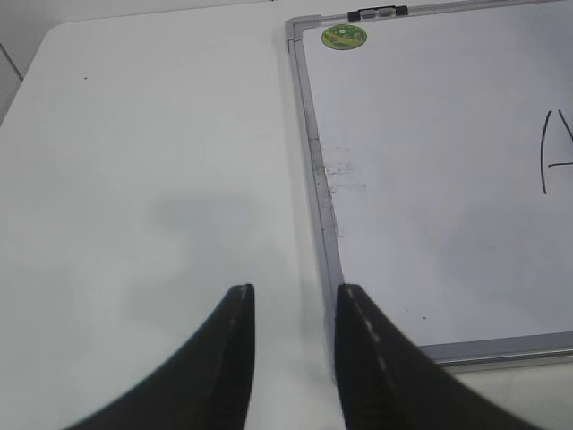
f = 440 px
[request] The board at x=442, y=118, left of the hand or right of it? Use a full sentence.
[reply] Compared with the jaws, the board at x=442, y=118 is off to the right.
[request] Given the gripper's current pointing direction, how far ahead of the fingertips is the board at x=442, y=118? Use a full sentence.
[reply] Projected onto the approach axis, the distance from the fingertips to the board at x=442, y=118 comes to 34.5 cm.
